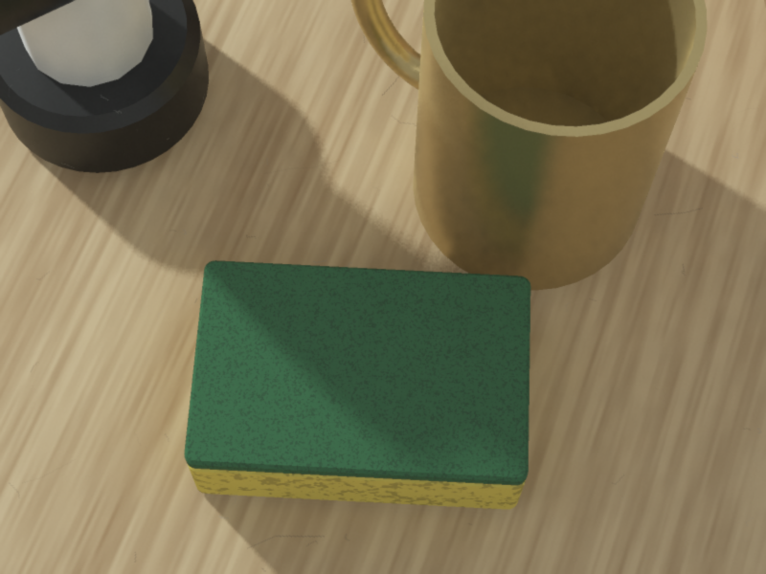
A string stretched from the spot at pixel (85, 297) to the sponge at (361, 385) would measure 10.5 cm.
Looking through the camera, the spot at pixel (670, 263) is about 48.5 cm away.
The z-distance from the camera to the sponge at (361, 385) is 43.1 cm.
The image puts the spot at pixel (199, 51) at a depth of 48.1 cm.
